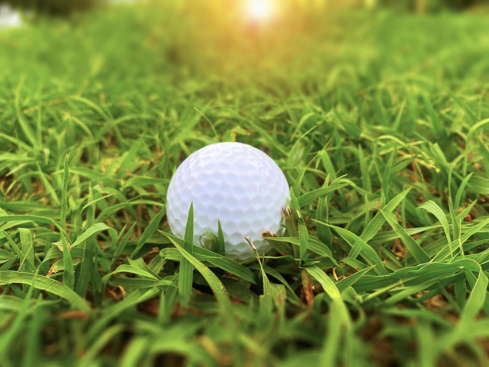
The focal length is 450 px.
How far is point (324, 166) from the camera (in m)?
0.192
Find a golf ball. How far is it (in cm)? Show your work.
Pixel: (229, 197)
Opposite edges: (170, 184), (284, 206)
Apparent size = √((284 - 170)² + (206 - 184)²) = 116 px
Physical size ≈ 4.1 cm
Depth = focal length × physical size / apparent size = 450 × 4.1 / 116 = 15.9 cm
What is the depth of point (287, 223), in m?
0.160
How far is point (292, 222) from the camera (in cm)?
16.0
